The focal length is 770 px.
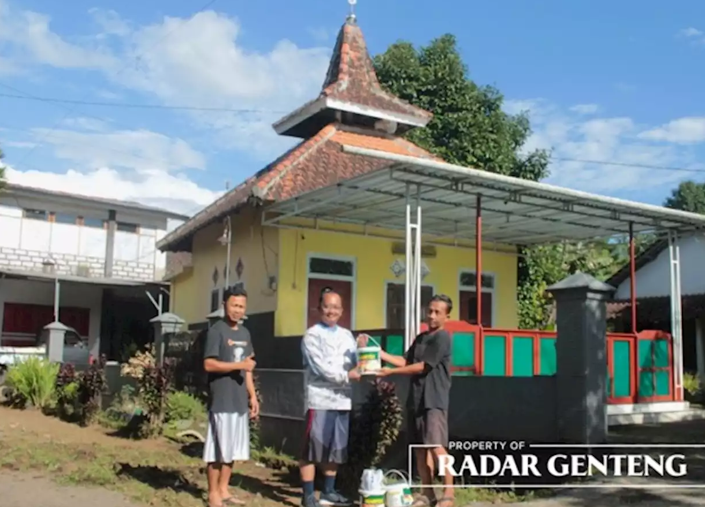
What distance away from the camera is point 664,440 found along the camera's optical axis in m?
9.06

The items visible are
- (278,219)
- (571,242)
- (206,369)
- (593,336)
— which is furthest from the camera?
(571,242)

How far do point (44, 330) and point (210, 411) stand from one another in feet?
40.4

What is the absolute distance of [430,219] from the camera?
13.5 meters

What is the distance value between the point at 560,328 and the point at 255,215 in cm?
784

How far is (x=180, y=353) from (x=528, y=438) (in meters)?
7.43

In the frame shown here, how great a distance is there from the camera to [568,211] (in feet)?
39.1

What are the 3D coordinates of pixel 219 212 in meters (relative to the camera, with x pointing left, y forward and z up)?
(2.53, 14.58, 0.78)

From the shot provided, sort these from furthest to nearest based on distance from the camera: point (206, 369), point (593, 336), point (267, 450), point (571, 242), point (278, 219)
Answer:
point (571, 242), point (278, 219), point (267, 450), point (593, 336), point (206, 369)

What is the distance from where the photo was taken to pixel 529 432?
758 cm

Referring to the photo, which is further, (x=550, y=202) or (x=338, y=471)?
(x=550, y=202)

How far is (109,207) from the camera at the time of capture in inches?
1060

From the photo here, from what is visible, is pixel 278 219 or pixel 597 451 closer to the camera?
pixel 597 451

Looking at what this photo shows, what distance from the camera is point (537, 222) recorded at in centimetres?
1335

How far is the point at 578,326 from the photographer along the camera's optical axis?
7374 mm

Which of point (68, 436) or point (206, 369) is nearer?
point (206, 369)

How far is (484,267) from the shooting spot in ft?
52.4

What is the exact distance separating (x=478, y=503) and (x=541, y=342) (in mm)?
5203

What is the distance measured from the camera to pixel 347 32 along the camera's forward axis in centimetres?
1796

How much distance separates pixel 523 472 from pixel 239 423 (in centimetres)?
274

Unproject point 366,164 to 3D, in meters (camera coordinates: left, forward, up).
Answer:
(-0.27, 14.83, 1.72)

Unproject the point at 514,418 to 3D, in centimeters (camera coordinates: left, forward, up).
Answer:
(-163, 771, -166)

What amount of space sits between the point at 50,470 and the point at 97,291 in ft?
64.9
